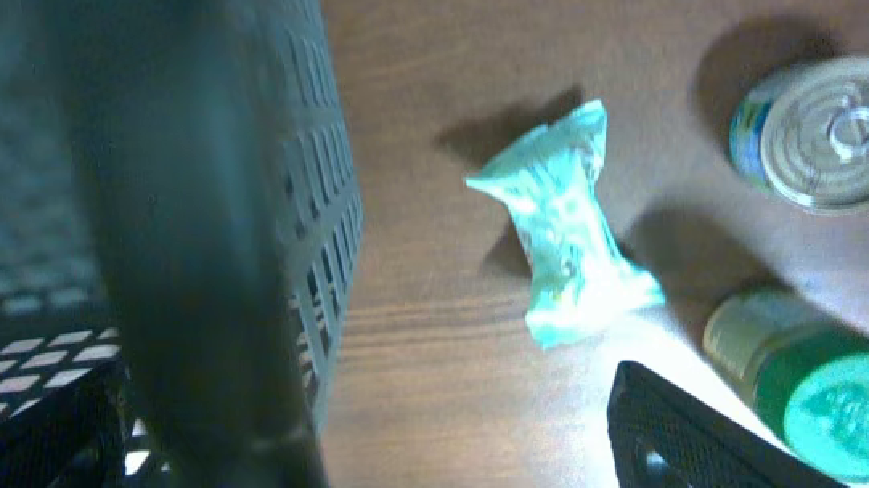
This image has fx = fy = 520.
[request] lateral offset of the container seen at <813, 121> from the end effector's fingertips. Measure in inches.
[reply] Probably 8.6 in to the right.
[request] How far is the container seen at <813, 121> in front of your fingers, counting only the gripper's forward direction? Measure in inches.
[reply] About 7.1 in, forward only.
